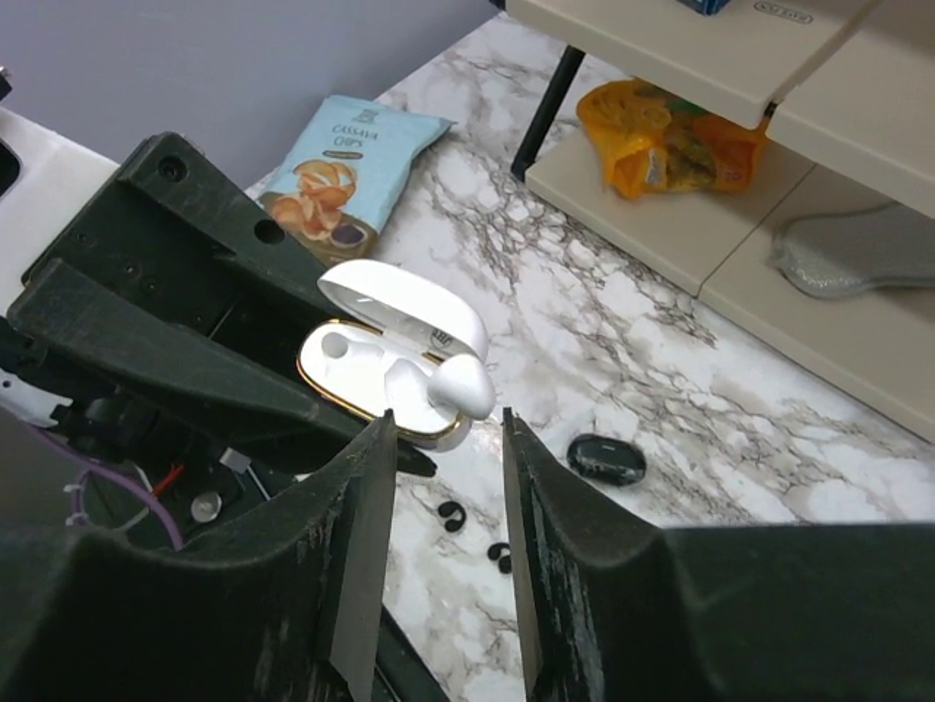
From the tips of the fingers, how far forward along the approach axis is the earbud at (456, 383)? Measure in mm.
8 mm.

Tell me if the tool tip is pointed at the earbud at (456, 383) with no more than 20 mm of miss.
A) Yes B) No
A) Yes

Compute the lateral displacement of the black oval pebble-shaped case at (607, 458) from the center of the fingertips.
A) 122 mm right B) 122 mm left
A) 122 mm right

